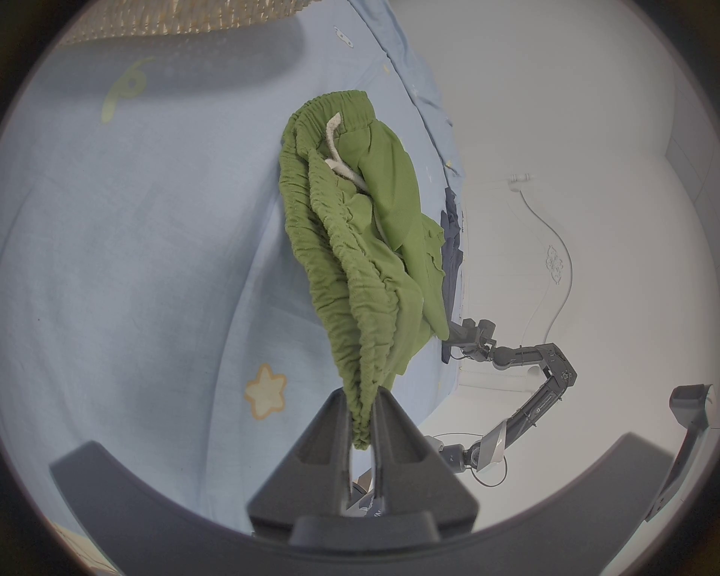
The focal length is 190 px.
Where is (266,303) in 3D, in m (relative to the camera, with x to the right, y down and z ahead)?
(-0.061, 0.010, 0.119)

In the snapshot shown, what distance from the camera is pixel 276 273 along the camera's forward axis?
12.5 centimetres

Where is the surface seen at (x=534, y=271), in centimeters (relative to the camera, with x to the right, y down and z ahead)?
(95.7, -9.1, 83.8)

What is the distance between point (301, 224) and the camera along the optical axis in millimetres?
102

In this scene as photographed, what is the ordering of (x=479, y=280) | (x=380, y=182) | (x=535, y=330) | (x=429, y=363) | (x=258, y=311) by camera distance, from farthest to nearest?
(x=479, y=280) → (x=535, y=330) → (x=429, y=363) → (x=380, y=182) → (x=258, y=311)

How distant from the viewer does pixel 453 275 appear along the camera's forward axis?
2.410 feet

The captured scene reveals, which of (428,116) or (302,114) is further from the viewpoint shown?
(428,116)

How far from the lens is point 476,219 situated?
112.8 centimetres

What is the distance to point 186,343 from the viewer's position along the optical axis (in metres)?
0.077

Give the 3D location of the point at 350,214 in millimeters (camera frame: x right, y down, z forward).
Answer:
(-6, -47, 119)

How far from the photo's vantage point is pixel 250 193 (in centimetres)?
10.6

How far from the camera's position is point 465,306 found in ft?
3.317

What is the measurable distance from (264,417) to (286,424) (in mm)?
23

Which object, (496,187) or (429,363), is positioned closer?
(429,363)

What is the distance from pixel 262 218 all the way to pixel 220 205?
0.029 m

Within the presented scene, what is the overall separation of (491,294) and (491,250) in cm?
27.9

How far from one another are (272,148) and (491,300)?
3.762ft

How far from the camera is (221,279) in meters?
0.095

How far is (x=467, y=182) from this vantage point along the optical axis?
1249 millimetres

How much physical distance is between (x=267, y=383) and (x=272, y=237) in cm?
9.8

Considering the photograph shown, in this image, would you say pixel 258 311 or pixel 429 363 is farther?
pixel 429 363

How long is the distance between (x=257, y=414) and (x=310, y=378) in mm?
51

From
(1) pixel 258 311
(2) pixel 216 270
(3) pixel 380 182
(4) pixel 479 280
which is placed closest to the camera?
(2) pixel 216 270
